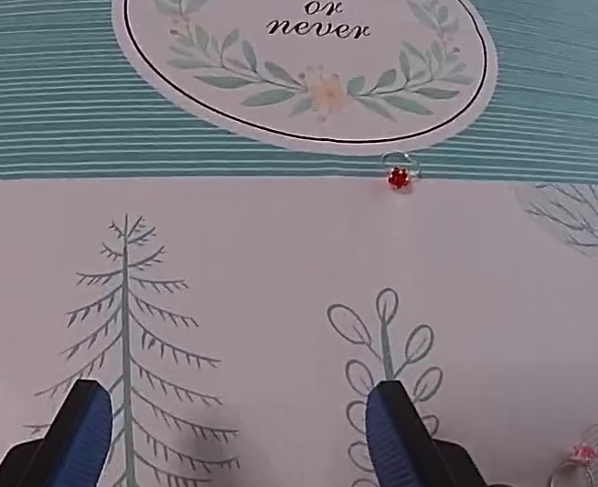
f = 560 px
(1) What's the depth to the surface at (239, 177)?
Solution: Estimated at 21.1 cm.
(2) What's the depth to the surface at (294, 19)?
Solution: Estimated at 26.7 cm.
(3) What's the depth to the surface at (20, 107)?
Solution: Estimated at 21.1 cm.
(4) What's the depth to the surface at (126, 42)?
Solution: Estimated at 24.0 cm.
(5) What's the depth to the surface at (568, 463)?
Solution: Estimated at 17.4 cm.
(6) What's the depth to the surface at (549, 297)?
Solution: Estimated at 20.8 cm.
